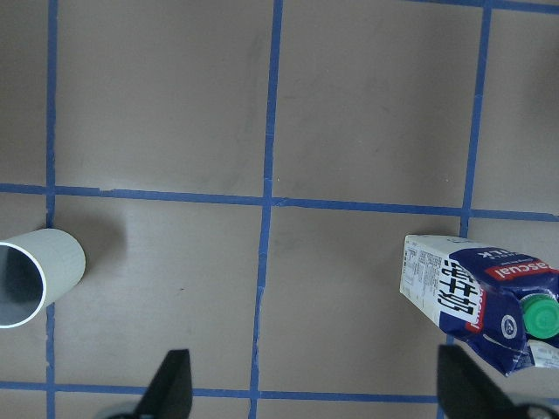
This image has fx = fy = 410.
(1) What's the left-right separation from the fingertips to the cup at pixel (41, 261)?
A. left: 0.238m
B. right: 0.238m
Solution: A
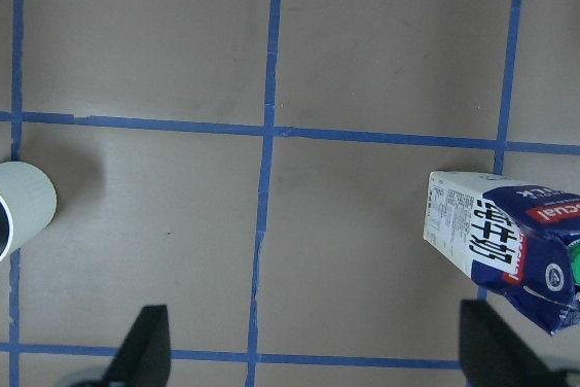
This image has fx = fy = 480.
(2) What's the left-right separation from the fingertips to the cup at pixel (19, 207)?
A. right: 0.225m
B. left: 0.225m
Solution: B
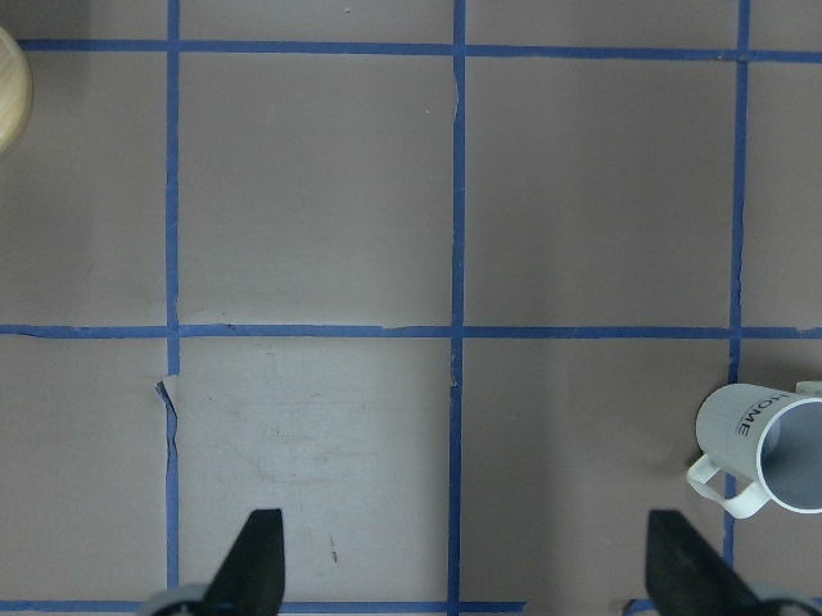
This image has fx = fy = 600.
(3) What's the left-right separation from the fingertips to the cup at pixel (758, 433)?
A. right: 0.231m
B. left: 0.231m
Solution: A
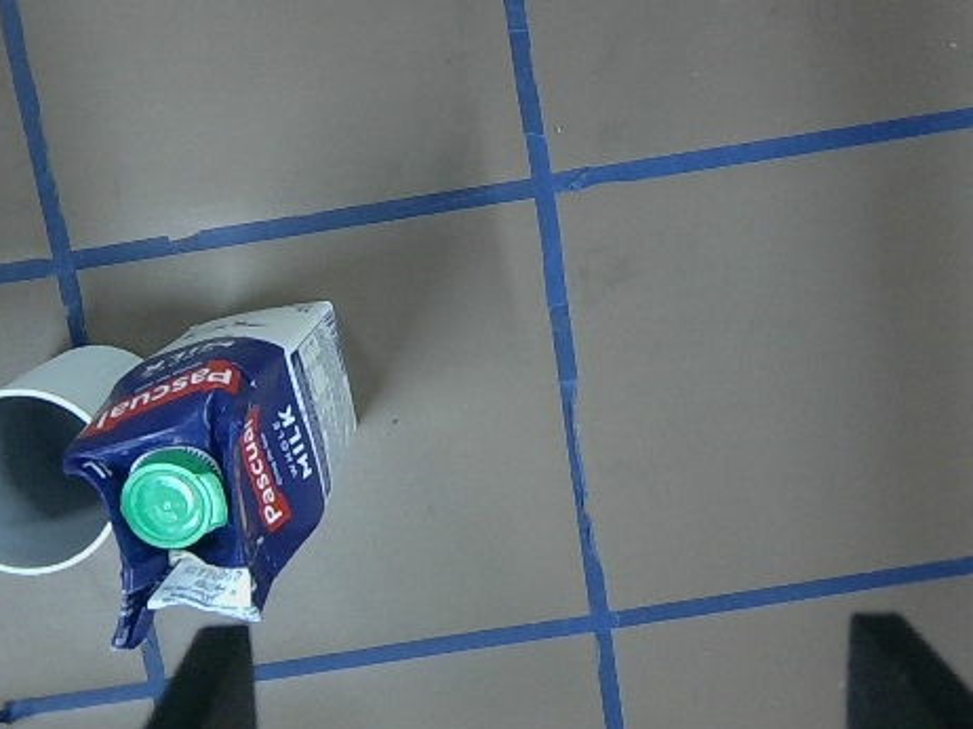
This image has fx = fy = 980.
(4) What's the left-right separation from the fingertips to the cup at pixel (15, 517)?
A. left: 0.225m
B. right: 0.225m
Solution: A
